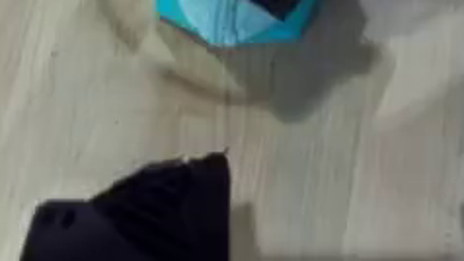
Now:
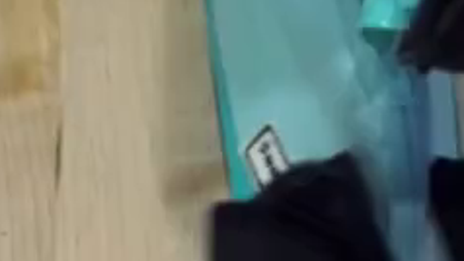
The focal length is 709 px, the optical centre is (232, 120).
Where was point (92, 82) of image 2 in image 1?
out of view
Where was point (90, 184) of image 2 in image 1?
out of view
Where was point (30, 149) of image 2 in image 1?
out of view
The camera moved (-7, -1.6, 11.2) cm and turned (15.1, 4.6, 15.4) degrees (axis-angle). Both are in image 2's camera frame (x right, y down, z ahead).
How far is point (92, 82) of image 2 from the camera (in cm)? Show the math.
Match in image 1: out of view, so can't triangulate
Depth by eye ≈ 32.0 cm
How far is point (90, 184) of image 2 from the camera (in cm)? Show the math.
Match in image 1: out of view, so can't triangulate
Depth by eye ≈ 29.7 cm
